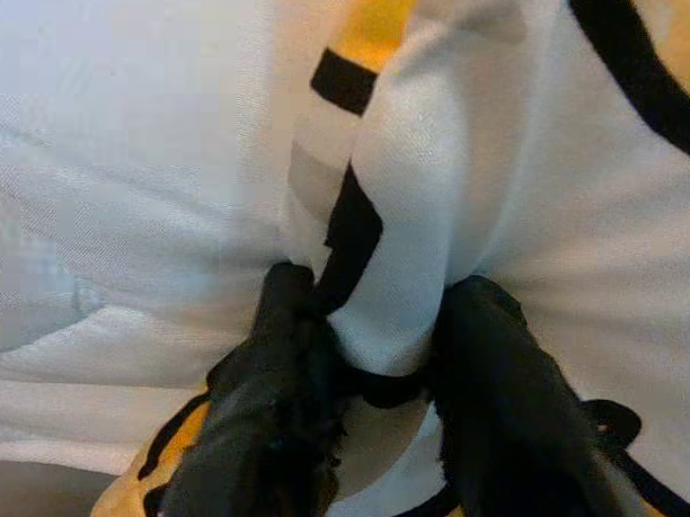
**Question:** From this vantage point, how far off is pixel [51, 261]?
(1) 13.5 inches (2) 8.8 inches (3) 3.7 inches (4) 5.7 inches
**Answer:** 3

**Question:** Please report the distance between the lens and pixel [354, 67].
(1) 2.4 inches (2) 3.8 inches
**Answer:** 1

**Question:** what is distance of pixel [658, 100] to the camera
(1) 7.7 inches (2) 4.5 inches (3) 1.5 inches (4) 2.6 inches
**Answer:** 4

